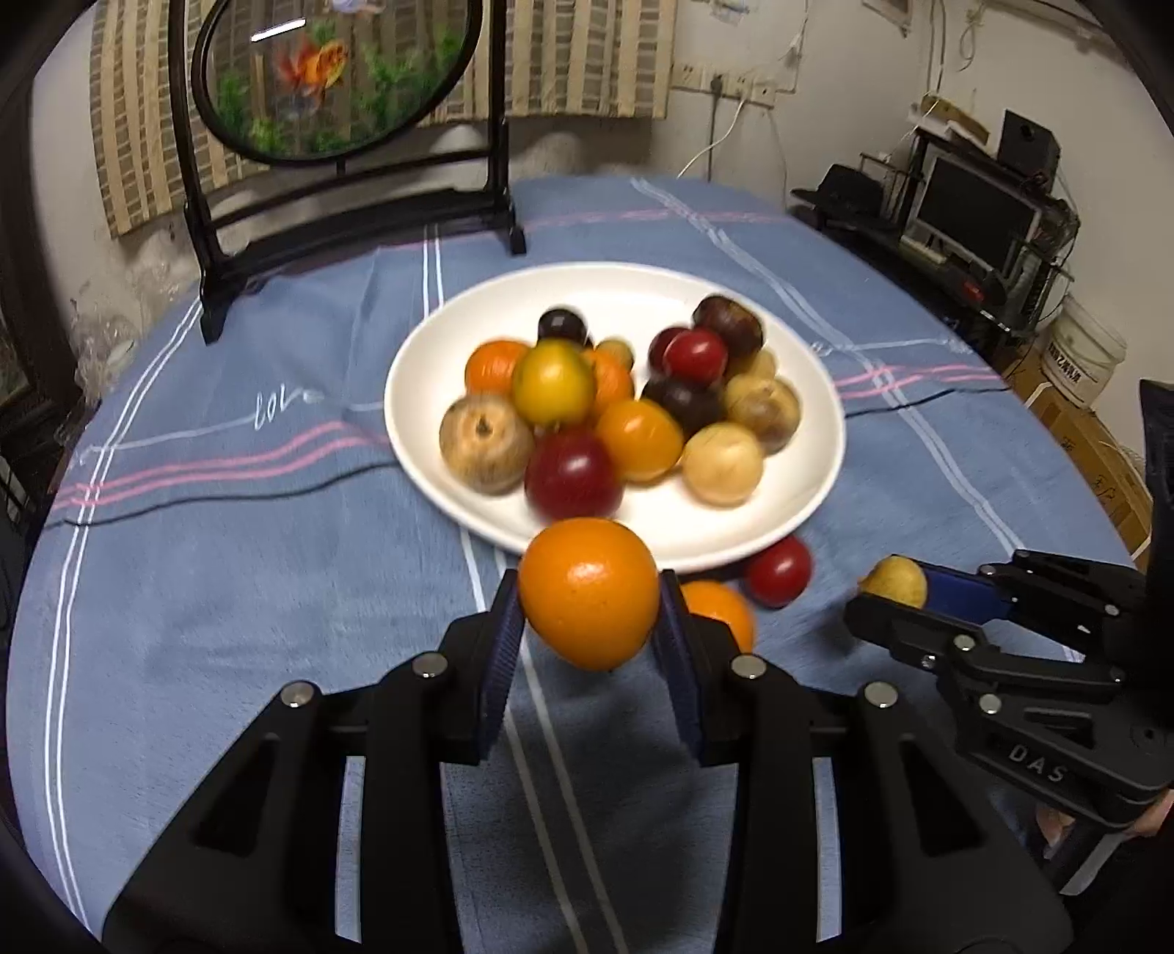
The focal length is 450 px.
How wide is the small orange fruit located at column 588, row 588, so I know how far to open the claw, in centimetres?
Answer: That'd be about 3 centimetres.
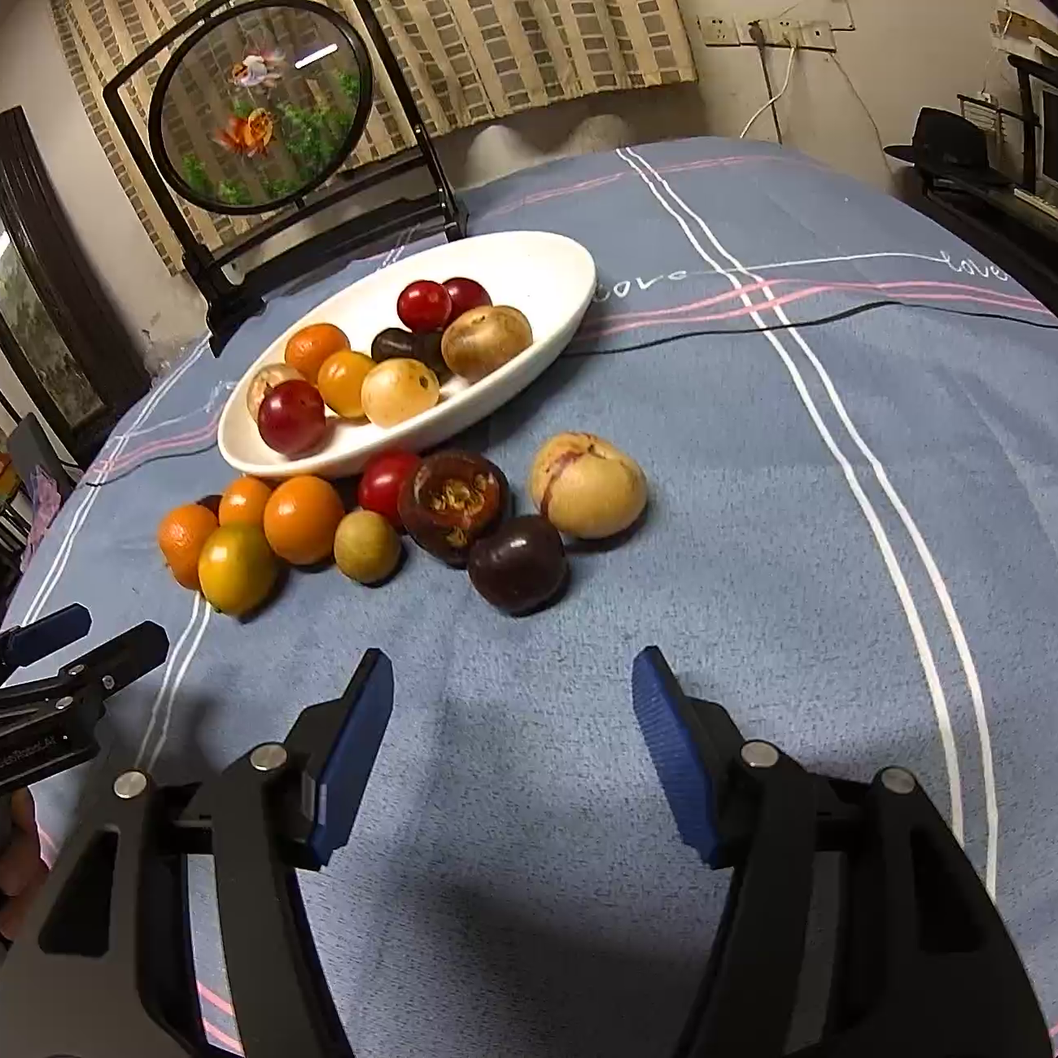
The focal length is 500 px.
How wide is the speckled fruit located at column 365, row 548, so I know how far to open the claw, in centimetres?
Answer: That'd be about 3 centimetres.
